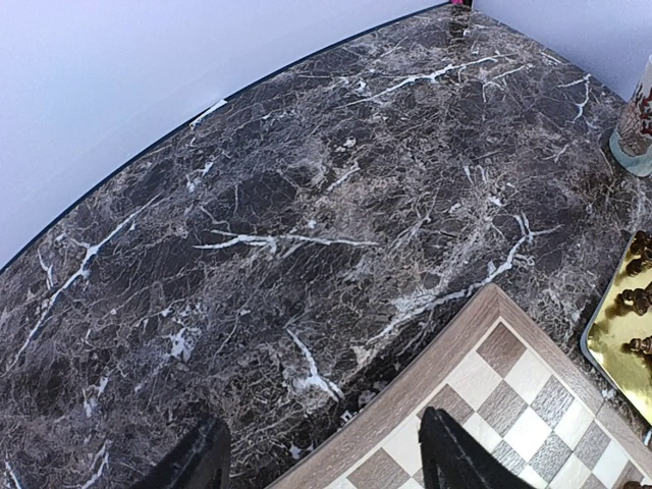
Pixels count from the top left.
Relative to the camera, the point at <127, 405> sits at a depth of 9.9 inches.
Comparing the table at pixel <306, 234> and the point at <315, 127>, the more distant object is the point at <315, 127>.
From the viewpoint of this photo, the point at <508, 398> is 8.0 inches away.
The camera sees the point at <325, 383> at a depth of 10.0 inches.
